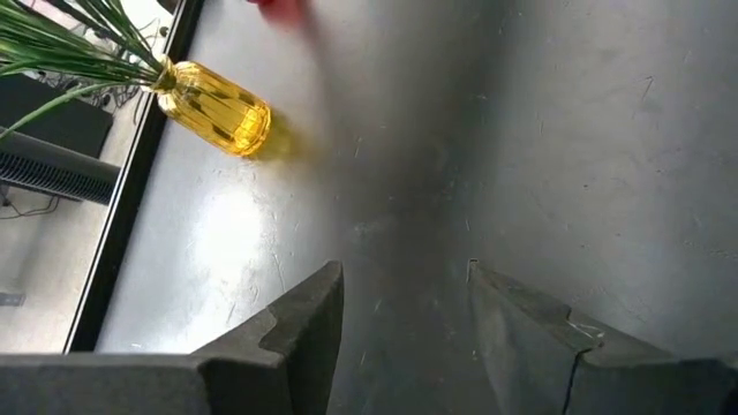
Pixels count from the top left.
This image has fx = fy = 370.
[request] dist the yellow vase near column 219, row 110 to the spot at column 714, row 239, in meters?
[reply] They're about 0.361m apart.
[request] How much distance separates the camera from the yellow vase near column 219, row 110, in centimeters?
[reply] Close to 33.2cm.
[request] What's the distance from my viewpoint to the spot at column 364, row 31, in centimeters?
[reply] The camera is 35.6cm from the spot at column 364, row 31.
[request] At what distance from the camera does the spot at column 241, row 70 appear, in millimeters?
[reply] The depth is 436mm.
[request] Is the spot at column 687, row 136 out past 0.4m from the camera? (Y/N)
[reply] N.
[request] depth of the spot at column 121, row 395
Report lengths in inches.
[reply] Around 1.4in.
